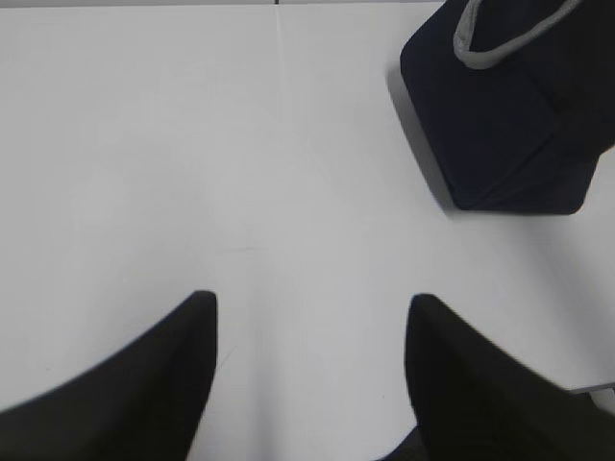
Operator: which way to nudge the arm for the bag at pixel (x=509, y=79), left or right
Robot: Looks like right.
Operator: In the wrist-mounted camera's frame, is an up or a down shift needed to point at the bag at pixel (x=509, y=79)?
Robot: Looks like up.
Operator: Still short of the bag at pixel (x=509, y=79) after the jaws advance 220 mm straight ahead?
Robot: Yes
